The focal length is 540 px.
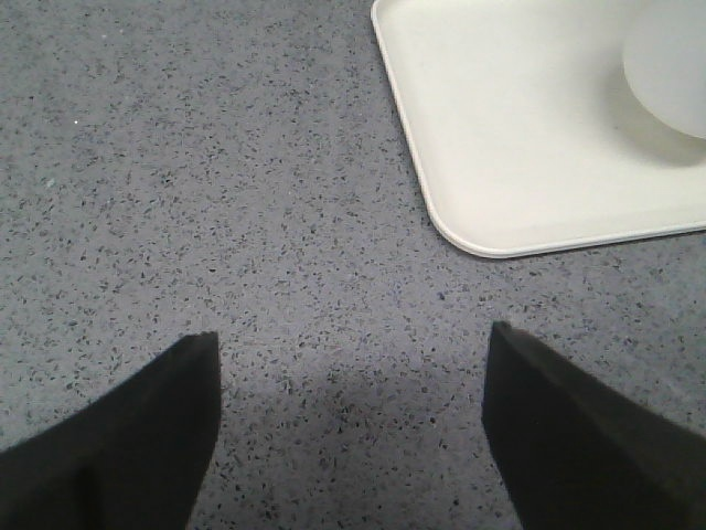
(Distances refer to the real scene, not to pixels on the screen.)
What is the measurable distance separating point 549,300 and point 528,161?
0.288ft

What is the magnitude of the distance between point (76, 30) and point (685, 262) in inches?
15.48

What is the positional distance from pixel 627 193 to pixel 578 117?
0.06 m

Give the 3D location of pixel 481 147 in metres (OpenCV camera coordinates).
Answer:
(0.075, -0.055, 0.320)

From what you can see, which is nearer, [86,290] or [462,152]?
[86,290]

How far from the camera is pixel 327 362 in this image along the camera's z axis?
251 millimetres

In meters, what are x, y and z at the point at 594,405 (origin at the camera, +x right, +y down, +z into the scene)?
(0.035, 0.024, 0.081)

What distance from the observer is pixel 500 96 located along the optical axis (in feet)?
1.12

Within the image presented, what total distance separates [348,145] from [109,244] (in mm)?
140

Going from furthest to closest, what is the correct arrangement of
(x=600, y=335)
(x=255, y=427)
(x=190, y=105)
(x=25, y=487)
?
(x=190, y=105) > (x=600, y=335) > (x=255, y=427) > (x=25, y=487)

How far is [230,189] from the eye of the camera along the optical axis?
29.9 cm

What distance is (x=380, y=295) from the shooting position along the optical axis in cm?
27.0

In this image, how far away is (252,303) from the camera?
265 millimetres

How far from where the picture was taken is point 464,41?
1.203ft

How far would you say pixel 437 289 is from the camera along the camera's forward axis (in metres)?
0.27

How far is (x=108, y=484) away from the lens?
7.1cm

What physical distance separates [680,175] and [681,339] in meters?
0.10

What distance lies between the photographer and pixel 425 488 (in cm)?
22.5

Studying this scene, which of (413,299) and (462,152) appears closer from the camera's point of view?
(413,299)

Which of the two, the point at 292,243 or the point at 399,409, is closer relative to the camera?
the point at 399,409

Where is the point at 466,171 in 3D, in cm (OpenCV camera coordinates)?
(6.4, -3.9, 31.0)

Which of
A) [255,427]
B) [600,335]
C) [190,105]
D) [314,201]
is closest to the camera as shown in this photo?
[255,427]

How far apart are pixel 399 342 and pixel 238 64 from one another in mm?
209
